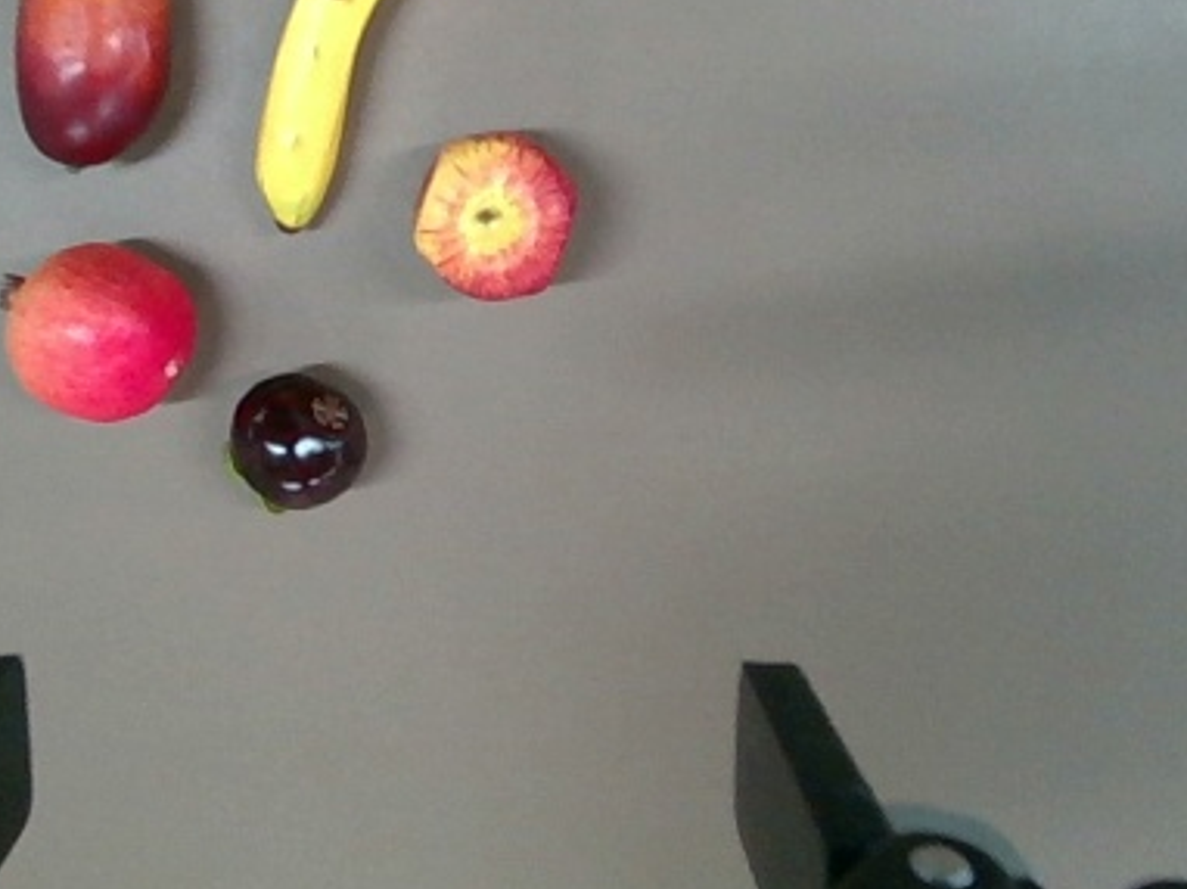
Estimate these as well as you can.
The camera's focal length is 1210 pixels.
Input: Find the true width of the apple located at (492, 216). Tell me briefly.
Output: The apple located at (492, 216): about 6.1 cm.
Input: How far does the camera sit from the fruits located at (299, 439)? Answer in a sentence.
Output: The depth is 52.0 cm.
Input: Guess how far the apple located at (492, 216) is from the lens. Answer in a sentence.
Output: It's about 48.4 cm away.
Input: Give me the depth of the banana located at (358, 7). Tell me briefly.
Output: 50.6 cm or so.
